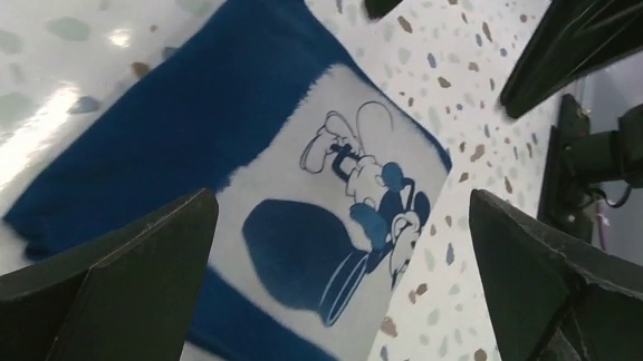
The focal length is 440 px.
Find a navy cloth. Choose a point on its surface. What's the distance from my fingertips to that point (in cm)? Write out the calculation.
Where the fingertips would meet: at (340, 198), depth ≈ 14.8 cm
Navy cloth: at (204, 116), depth ≈ 24.6 cm
Forward = object depth - fingertip depth = 24.6 - 14.8 = 9.8 cm
Right of the fingertips ≈ -8.2 cm
Down from the fingertips ≈ -3.0 cm
Distance = √(forward² + right² + down²) = √(9.8² + (-8.2)² + (-3.0)²) = 13.1 cm
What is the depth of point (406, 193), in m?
0.333
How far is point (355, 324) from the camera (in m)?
0.281
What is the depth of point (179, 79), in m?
0.243
